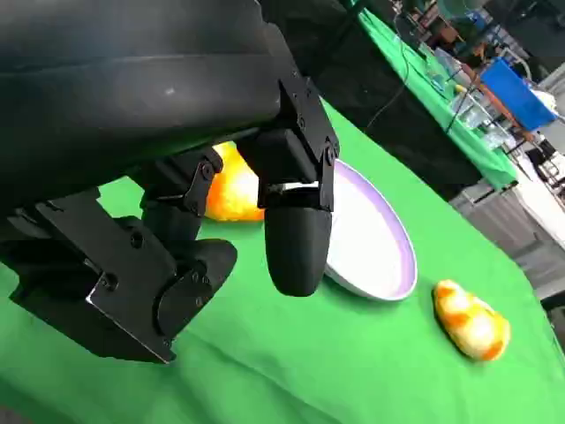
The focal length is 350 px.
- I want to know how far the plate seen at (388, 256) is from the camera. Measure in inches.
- 16.7 inches
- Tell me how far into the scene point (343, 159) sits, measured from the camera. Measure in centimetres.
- 54.0 centimetres
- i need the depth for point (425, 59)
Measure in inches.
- 47.3 inches
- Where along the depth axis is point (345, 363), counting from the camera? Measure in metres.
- 0.287 metres
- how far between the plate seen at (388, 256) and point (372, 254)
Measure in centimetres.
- 3.0 centimetres
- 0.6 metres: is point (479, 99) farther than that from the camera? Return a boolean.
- True
